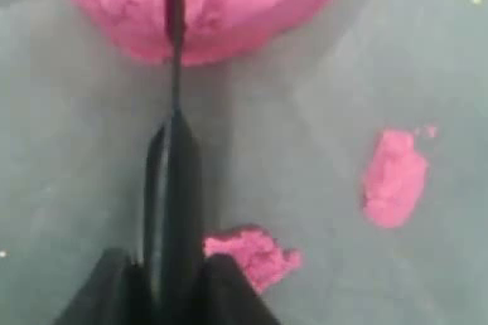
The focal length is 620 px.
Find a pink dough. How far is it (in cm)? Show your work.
Pixel: (396, 169)
Edges: (379, 226), (410, 134)
Size in the image = sqrt((410 - 379)**2 + (226 - 134)**2) = 97 px
Real size ~ 2.1 cm
Depth = focal length * real size / size in the image = 620 * 2.1 / 97 = 13.4 cm
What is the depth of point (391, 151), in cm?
13.5
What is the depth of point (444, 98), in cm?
13.3
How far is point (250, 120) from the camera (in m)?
0.135
